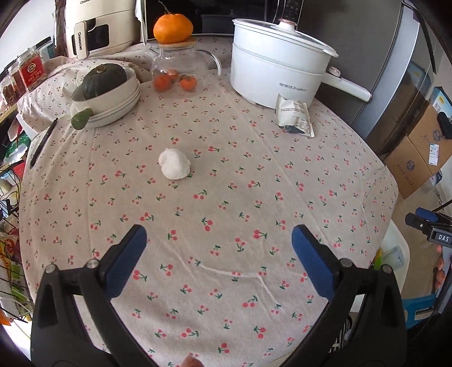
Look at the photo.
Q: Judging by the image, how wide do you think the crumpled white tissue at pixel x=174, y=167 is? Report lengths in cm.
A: It's about 4.7 cm across.
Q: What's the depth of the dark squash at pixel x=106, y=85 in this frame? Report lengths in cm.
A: The camera is 23.7 cm from the dark squash at pixel x=106, y=85.
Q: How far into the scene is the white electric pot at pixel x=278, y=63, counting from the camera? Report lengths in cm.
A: It's roughly 24.6 cm from the lens.
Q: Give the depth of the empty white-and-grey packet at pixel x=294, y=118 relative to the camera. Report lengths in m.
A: It's about 0.289 m away.
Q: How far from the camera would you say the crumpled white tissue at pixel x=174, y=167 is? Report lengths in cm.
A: I'd say 21.9 cm.
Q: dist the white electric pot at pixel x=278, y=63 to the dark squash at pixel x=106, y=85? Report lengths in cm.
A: 31.5 cm or so.
